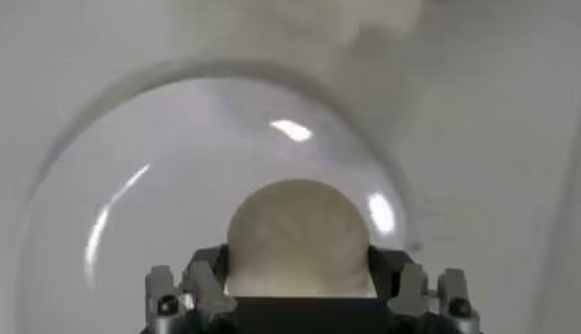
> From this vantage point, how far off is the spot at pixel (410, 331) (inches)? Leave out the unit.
5.9
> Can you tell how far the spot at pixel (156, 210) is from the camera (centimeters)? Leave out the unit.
35.5
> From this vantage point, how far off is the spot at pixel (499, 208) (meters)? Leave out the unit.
0.437
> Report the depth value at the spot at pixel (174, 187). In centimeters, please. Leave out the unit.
35.7
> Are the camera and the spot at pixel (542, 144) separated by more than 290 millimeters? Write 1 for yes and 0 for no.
1
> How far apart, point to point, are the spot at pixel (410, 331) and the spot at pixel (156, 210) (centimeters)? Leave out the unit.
25.4
